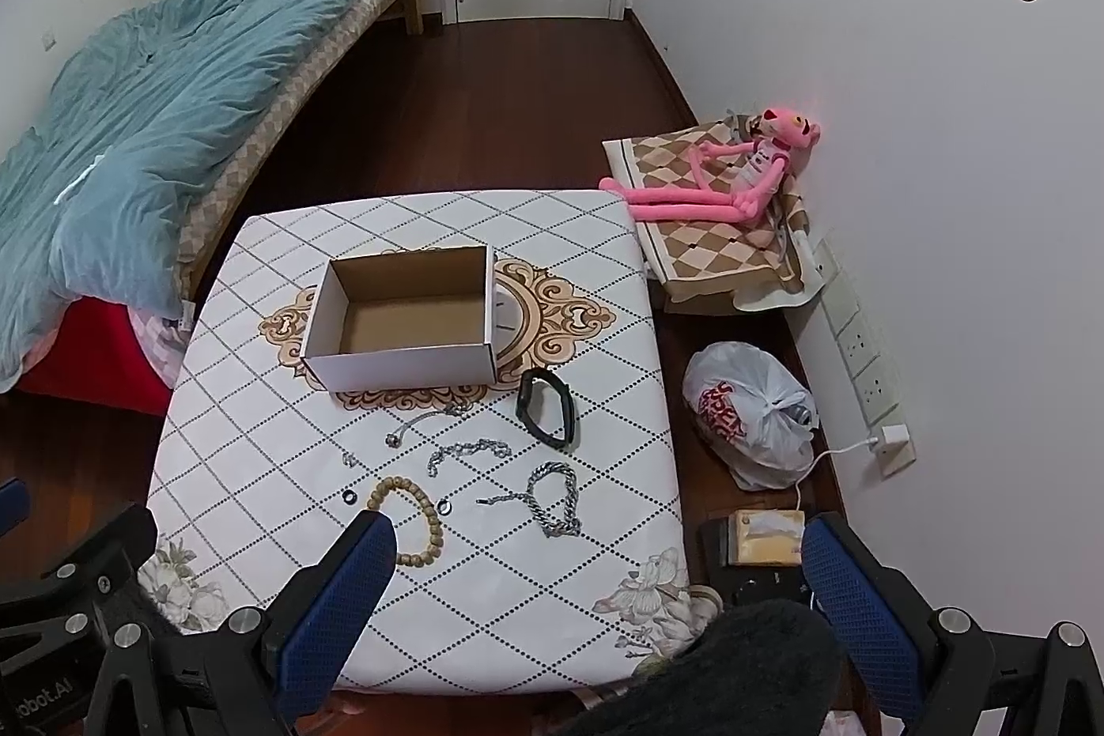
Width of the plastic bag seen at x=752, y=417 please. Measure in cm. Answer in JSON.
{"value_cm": 19.5}
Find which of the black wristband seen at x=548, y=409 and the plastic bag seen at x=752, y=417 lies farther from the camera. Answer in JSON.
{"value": "plastic bag"}
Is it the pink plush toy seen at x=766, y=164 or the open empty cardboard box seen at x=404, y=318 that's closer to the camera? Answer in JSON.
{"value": "open empty cardboard box"}
